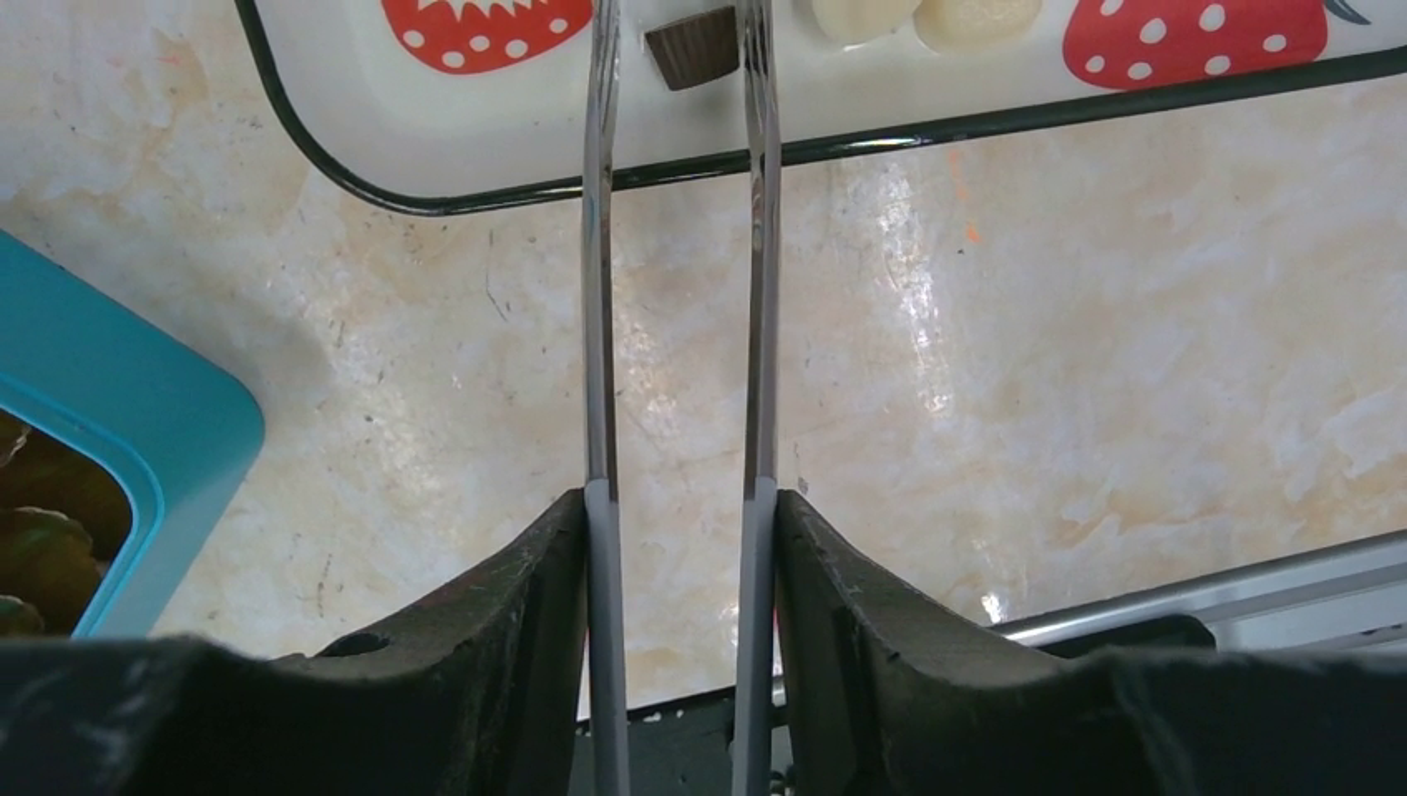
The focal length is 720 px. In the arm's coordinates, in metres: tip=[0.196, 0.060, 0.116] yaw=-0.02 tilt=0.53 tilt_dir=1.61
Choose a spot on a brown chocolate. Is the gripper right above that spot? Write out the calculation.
Brown chocolate: pixel (692, 48)
Where the gripper would land: (701, 361)
Gap right in the picture ≈ -0.003 m
Gap up in the picture ≈ 0.096 m
Picture right, in the arm's axes = (cos(yaw), sin(yaw)) = (cos(-0.02), sin(-0.02)) = (1.000, -0.020)
Picture up, in the arm's axes = (-sin(yaw), cos(yaw)) = (0.020, 1.000)
Move = gap right × picture right + gap up × picture up = -0.003 × (1.000, -0.020) + 0.096 × (0.020, 1.000) = (-0.001, 0.096) m
Goal = tip + move = (0.196, 0.060) + (-0.001, 0.096) = (0.195, 0.156) m
Length of the move = √((-0.001)² + 0.096²) = 0.096 m
Lined up (within 0.02 m)? 0.096 ≥ 0.02, so no
